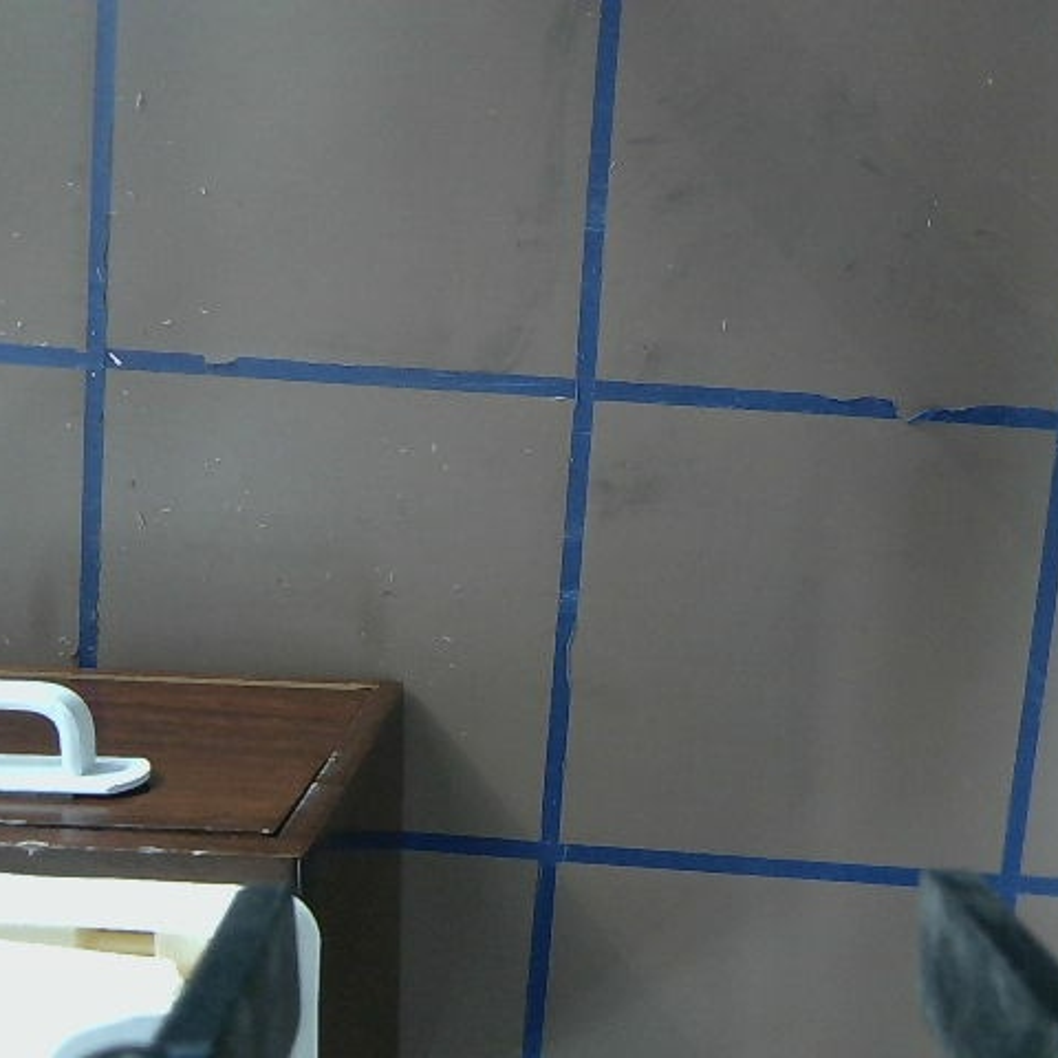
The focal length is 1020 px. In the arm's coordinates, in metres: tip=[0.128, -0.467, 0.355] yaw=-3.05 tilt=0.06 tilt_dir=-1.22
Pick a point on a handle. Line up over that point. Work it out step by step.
Handle: at (71, 772)
Going straight down, the gripper lands at: (567, 616)
Error right in the picture ≈ -0.186 m
Error up in the picture ≈ -0.036 m
Picture right, in the arm's axes = (cos(yaw), sin(yaw)) = (cos(-3.05), sin(-3.05)) = (-0.996, -0.091)
Picture up, in the arm's axes = (-sin(yaw), cos(yaw)) = (0.091, -0.996)
Move = error right × picture right + error up × picture up = -0.186 × (-0.996, -0.091) + (-0.036) × (0.091, -0.996) = (0.182, 0.053) m
Goal = tip + move = (0.128, -0.467) + (0.182, 0.053) = (0.310, -0.414) m
Length of the move = √(0.182² + 0.053²) = 0.190 m
Lined up before moving (within 0.02 m)? 0.190 ≥ 0.02, so no
